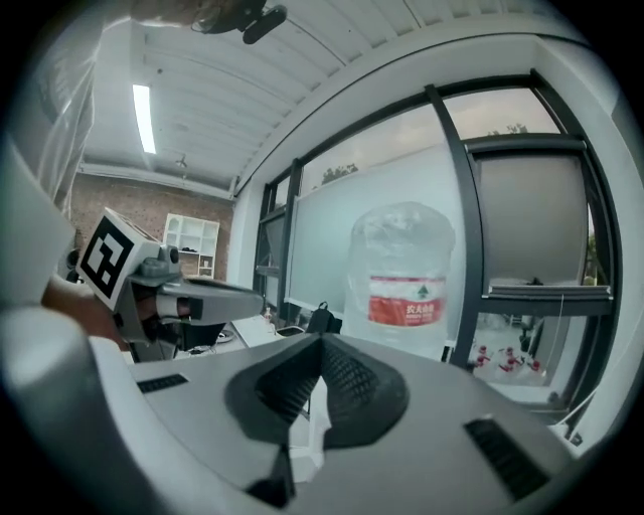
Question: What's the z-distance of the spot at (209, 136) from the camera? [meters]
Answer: approx. 1.49 metres

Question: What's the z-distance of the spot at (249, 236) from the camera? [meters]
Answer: approx. 2.29 metres

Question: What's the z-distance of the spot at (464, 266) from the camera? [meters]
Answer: approx. 0.61 metres

